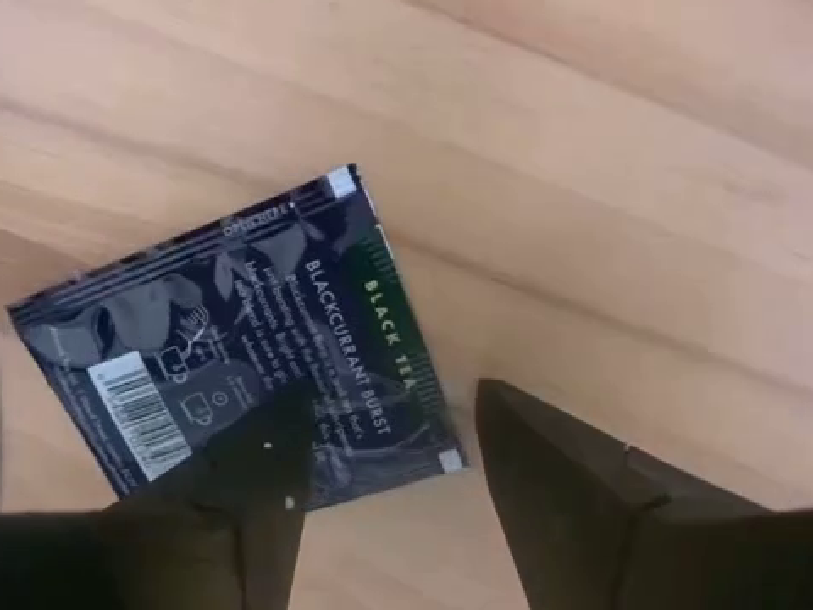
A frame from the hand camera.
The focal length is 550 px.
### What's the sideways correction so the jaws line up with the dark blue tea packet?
3 cm to the left

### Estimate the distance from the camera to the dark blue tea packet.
11 cm

